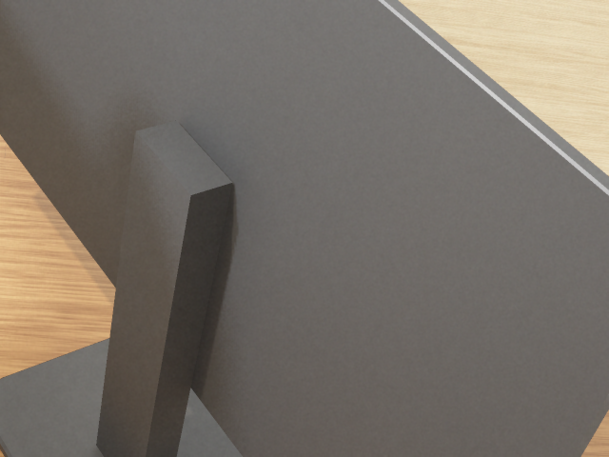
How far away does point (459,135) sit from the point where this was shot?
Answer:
Around 436 millimetres.
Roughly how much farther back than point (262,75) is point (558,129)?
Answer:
Around 2214 millimetres.
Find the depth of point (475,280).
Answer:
Around 452 millimetres.
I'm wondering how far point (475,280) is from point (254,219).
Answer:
Around 156 millimetres.
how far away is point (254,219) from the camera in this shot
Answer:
Around 574 millimetres.
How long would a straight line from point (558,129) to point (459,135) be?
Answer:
Around 2384 millimetres.
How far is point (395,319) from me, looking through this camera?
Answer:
Around 502 millimetres.
